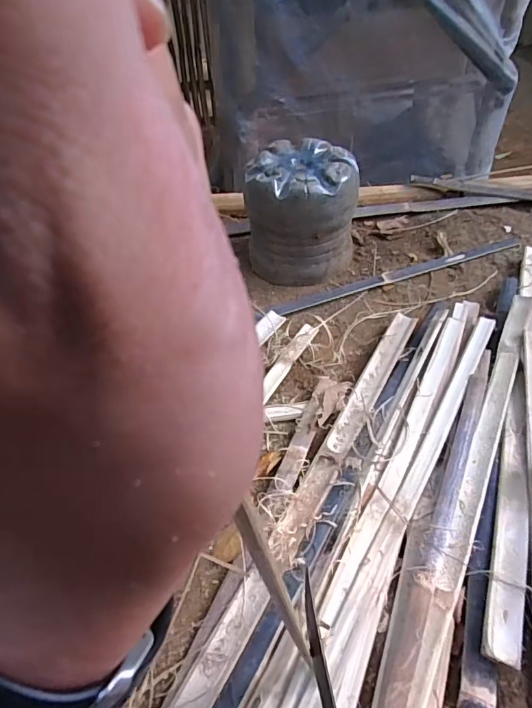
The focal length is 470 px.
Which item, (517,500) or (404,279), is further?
(404,279)

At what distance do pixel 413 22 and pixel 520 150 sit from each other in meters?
0.753

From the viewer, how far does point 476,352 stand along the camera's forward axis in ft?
2.841

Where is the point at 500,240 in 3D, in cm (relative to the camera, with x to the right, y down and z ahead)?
(57.8, -27.9, 116.5)

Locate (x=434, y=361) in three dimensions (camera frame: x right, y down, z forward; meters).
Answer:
(0.302, 0.013, 0.847)

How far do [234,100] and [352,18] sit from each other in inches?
13.56

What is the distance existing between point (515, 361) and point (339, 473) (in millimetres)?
382

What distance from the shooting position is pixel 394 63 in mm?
1312

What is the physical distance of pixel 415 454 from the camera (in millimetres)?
735

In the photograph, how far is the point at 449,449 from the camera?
732mm

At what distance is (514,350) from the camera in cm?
84.5

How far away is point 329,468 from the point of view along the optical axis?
2.410 ft

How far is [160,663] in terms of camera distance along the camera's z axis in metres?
0.577

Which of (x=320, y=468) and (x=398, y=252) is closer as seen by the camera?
(x=320, y=468)

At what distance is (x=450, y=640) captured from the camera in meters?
0.565

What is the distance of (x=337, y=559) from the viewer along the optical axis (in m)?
0.632

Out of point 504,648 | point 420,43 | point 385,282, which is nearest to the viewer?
point 504,648

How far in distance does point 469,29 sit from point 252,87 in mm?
572

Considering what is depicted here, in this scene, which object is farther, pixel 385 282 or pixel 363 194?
pixel 363 194

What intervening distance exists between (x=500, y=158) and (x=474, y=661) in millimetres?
1737

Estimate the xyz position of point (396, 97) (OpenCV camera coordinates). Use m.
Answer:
(0.386, -0.758, 1.398)

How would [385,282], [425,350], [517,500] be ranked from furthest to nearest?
[385,282]
[425,350]
[517,500]

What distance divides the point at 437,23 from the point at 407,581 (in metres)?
1.366
